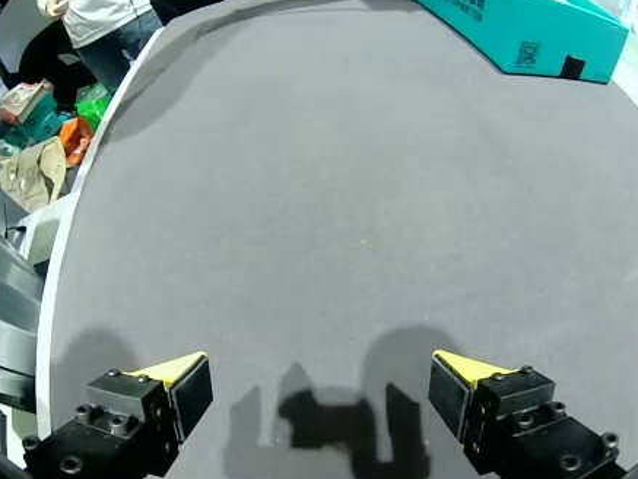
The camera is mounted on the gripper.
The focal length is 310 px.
[INFO] the spot at (527, 238) z distance from camera (cm): 22.2
[INFO] the spot at (413, 289) z distance from camera (cm): 21.6
[INFO] the spot at (139, 148) z distance from camera (cm): 35.1
[INFO] the spot at (527, 218) z distance from camera (cm): 23.1
[INFO] the spot at (583, 206) z distance from camera (cm): 22.8
